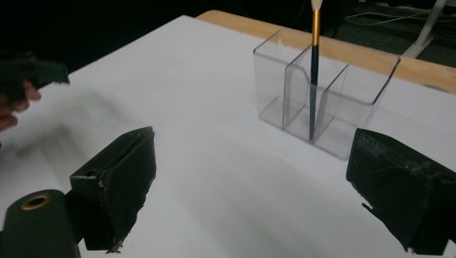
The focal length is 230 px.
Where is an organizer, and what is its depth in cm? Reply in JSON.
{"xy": [356, 68], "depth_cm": 24.4}
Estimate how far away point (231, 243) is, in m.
0.22
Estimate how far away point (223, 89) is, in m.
0.38
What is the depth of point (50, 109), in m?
0.41
